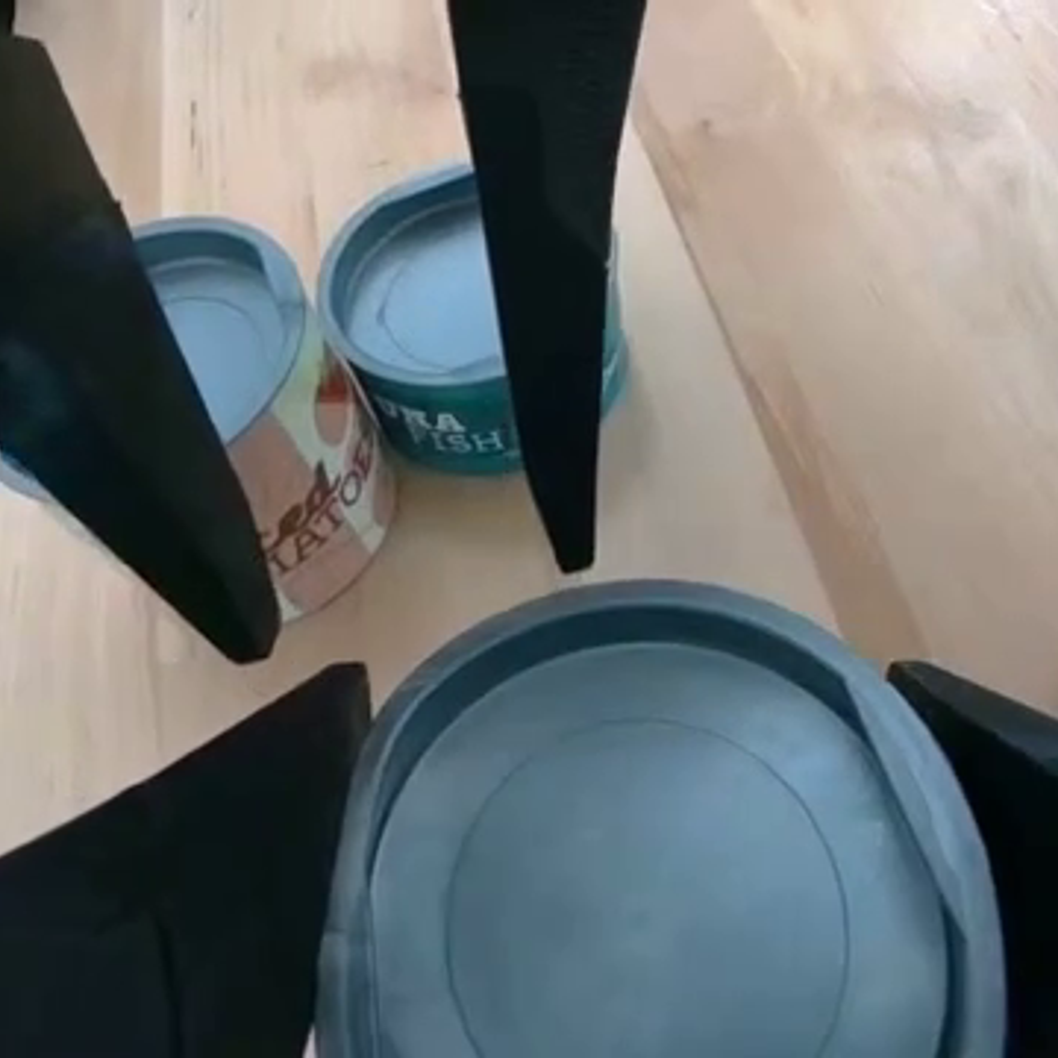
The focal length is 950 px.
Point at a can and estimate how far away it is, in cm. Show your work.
Position in the image: (409, 307)
Endpoints: (388, 188), (433, 466)
Size in pixels = sqrt((433 - 388)^2 + (466 - 188)^2) = 282 px
Actual size ≈ 6.4 cm
Depth = focal length * actual size / size in pixels = 950 * 6.4 / 282 = 21.6 cm
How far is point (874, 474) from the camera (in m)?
0.199
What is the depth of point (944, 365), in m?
0.210
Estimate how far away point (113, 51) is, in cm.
32.2
